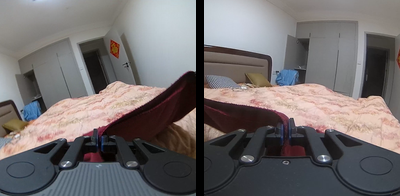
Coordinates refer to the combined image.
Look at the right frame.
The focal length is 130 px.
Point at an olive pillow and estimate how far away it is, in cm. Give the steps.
Pixel: (258, 77)
Edge pixels: (245, 79), (268, 80)
Apparent size = √((268 - 245)² + (80 - 79)²) = 23 px
Real size ≈ 39.8 cm
Depth = focal length × real size / apparent size = 130 × 39.8 / 23 = 225.0 cm
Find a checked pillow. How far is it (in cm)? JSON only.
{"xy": [222, 81], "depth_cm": 147.2}
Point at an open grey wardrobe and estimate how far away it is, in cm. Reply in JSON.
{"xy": [328, 53], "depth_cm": 307.6}
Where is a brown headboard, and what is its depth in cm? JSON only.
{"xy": [223, 67], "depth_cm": 181.7}
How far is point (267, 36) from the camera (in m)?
2.726
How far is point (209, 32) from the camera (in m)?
1.668
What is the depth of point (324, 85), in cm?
317.1
